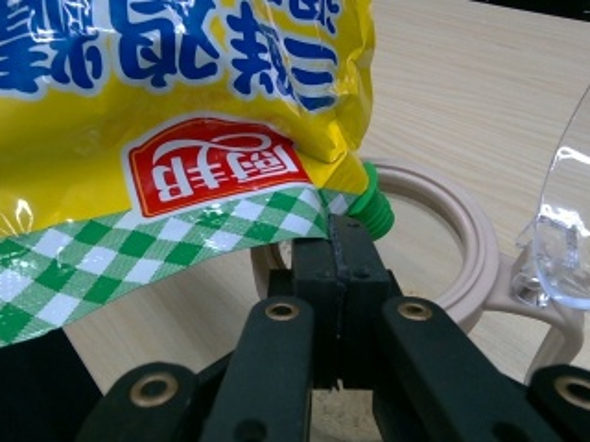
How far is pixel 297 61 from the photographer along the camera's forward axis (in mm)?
105

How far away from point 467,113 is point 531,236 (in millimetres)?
270

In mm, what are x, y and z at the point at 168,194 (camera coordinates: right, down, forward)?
(-29, -6, 92)

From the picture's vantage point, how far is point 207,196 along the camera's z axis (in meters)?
0.093

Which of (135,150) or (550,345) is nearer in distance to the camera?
(135,150)

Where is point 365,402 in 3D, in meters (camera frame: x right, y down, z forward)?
(0.032, 0.083, 0.184)

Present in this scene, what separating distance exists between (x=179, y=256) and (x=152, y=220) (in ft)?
0.037

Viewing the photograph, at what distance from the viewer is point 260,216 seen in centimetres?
9.2

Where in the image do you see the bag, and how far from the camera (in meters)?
(129, 102), 0.090 meters

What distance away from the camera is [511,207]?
263mm

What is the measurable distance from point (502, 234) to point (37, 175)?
0.245 metres

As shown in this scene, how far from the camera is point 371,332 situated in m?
0.078

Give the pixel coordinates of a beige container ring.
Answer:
(454, 249)

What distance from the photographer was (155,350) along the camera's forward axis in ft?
0.688

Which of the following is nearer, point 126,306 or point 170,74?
point 170,74

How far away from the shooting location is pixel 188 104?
0.308 ft

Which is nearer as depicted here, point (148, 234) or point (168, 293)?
point (148, 234)

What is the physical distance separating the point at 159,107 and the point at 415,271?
181mm

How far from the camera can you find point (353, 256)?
0.086 m
